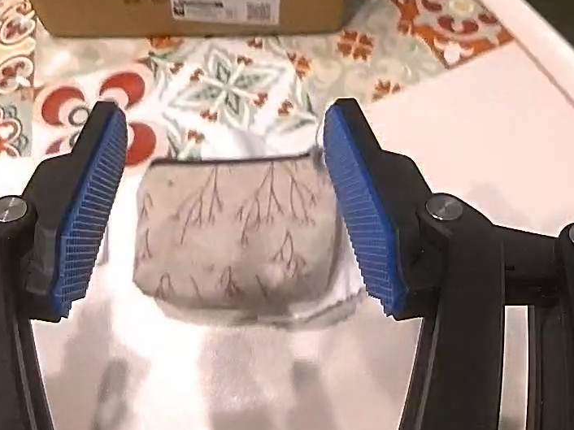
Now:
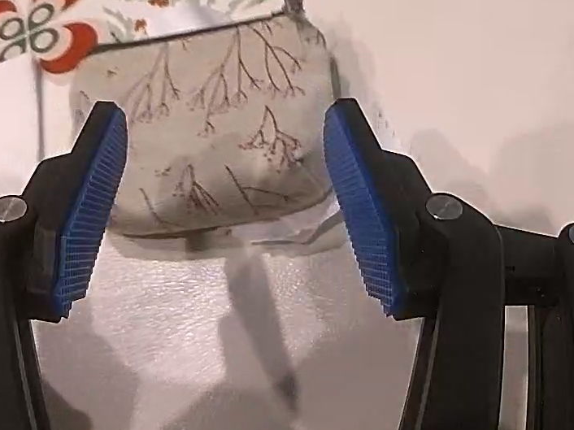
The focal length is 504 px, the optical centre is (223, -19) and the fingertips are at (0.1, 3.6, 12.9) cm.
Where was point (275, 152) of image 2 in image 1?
[289, 268]
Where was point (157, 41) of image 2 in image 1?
[209, 163]
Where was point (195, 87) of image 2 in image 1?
[236, 205]
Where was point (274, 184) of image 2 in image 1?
[286, 289]
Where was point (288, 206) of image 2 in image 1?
[295, 303]
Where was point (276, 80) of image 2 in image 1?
[296, 210]
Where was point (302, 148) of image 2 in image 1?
[308, 267]
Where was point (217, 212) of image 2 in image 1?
[245, 302]
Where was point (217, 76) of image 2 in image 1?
[253, 200]
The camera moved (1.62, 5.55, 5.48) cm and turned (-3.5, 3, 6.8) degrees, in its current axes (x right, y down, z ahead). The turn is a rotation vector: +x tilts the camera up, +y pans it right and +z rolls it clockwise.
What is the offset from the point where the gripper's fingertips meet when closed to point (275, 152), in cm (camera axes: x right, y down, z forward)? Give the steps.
Same point in image 1: (289, 268)
Lens distortion: too large to triangulate
Estimated depth ~ 14.1 cm
Right of the camera ~ 1.5 cm
Down from the camera ~ 5.0 cm
Offset = (right, down, depth) - fingertips = (1.5, 5.0, 14.1) - (0.1, 3.6, 12.9) = (1.4, 1.4, 1.2) cm
Between the fingers? maybe
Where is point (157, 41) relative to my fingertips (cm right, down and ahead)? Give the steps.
Same point in image 1: (209, 163)
Lens distortion: too large to triangulate
Estimated depth ~ 19.7 cm
Right of the camera = (x - centre x) * depth / focal length = (157 - 223) * 19.7 / 504 = -2.6 cm
Down from the camera = (y - centre y) * depth / focal length = (41 - (-19)) * 19.7 / 504 = 2.3 cm
Offset = (right, down, depth) - fingertips = (-2.6, 2.3, 19.7) - (0.1, 3.6, 12.9) = (-2.7, -1.3, 6.8) cm
Between the fingers? no
